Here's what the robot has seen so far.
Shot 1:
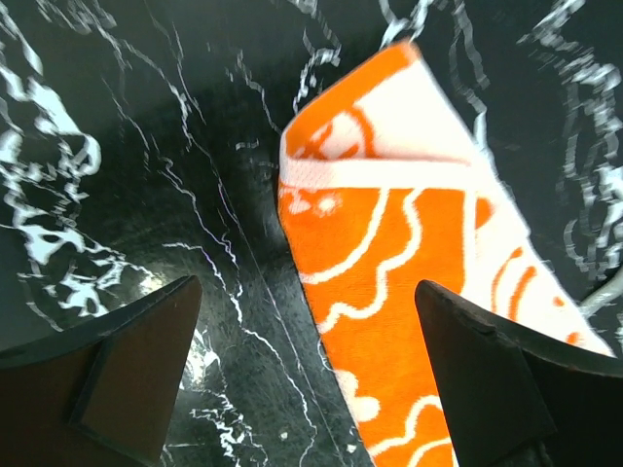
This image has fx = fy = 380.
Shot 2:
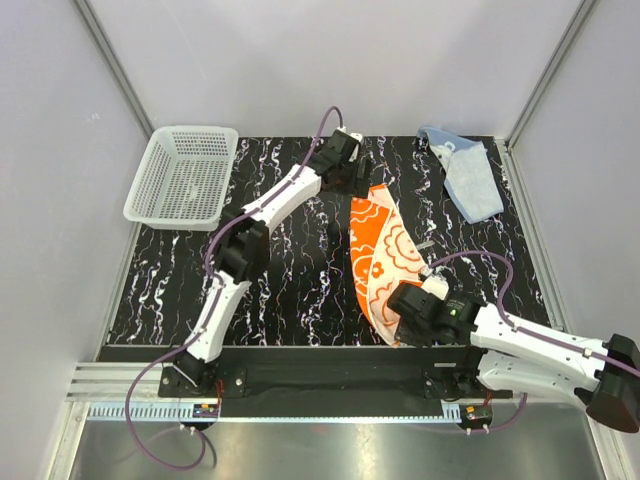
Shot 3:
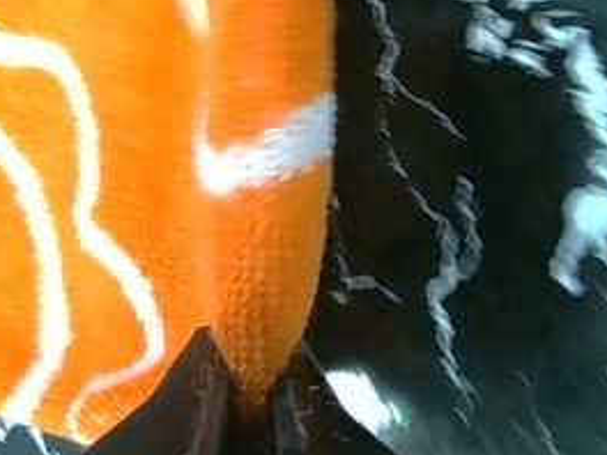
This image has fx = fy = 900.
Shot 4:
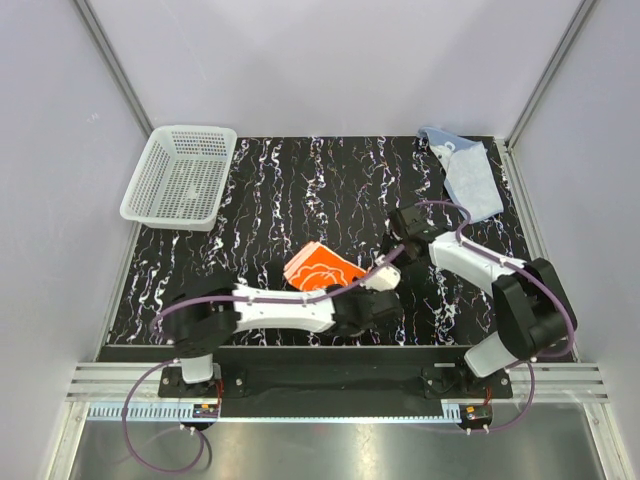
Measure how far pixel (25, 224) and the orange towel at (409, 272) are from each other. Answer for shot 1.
~21.8cm

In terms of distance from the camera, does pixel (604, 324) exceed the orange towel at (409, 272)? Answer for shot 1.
yes

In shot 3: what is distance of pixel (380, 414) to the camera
Its depth is about 19.3cm.

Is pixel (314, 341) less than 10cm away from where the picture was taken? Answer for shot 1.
no

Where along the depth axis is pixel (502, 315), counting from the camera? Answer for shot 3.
I'd say 18.4cm.

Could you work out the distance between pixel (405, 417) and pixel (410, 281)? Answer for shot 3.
Around 3.0cm, point to point.

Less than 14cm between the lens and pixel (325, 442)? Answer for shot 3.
yes

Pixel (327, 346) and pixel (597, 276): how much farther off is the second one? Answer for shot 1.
My estimate is 4.1cm.

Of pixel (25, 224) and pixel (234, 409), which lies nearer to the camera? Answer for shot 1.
Pretty sure it's pixel (25, 224).

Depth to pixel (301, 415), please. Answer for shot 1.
About 24.9cm.

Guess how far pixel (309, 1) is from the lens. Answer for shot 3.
About 13.3cm.

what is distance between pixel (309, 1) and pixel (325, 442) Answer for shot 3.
My estimate is 6.5cm.

